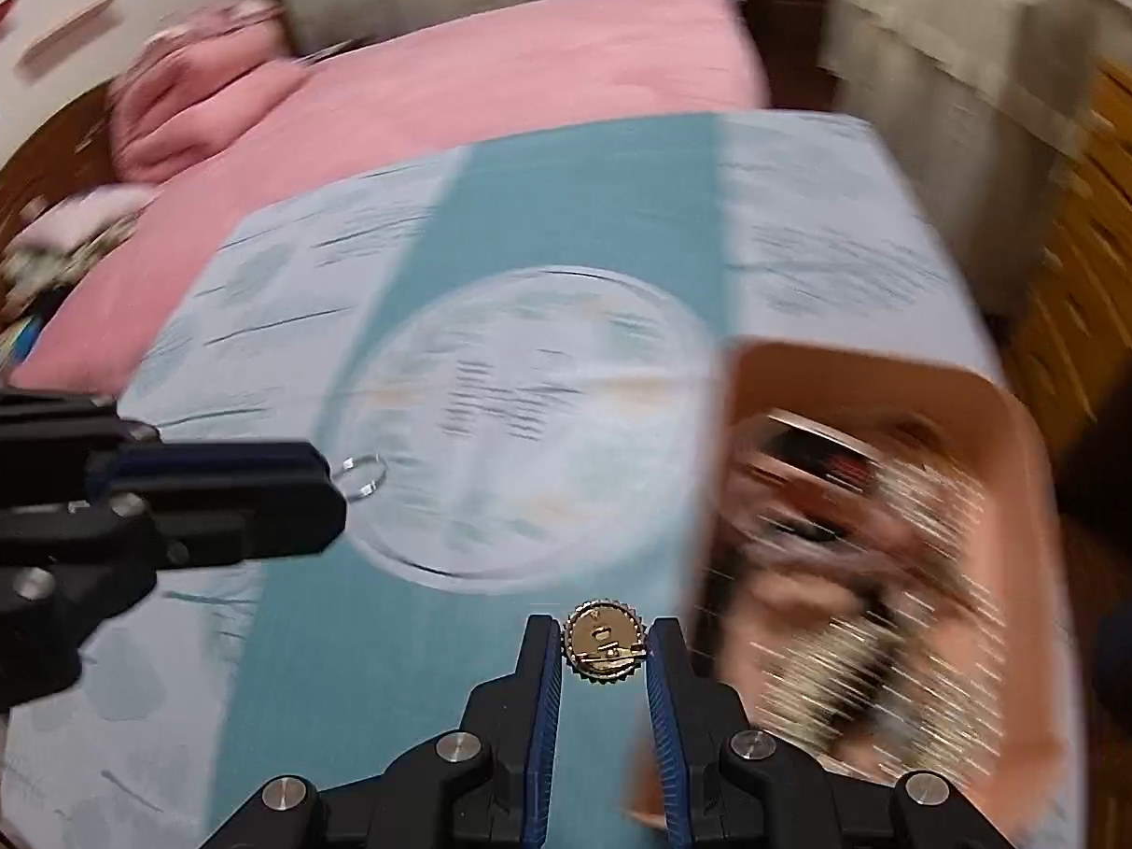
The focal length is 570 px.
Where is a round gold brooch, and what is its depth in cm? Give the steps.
Pixel: (604, 648)
Edge pixels: (604, 600), (604, 684)
Span in pixels = 684 - 600 = 84 px
Real span ≈ 1.9 cm
Distance = focal length * real span / span in pixels = 570 * 1.9 / 84 = 12.9 cm
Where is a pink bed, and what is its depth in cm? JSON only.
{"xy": [436, 100], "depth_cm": 90.9}
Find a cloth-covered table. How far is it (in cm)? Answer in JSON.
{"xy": [388, 682], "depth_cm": 21.8}
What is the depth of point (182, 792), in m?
0.20
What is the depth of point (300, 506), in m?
0.11
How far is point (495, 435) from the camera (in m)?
0.27
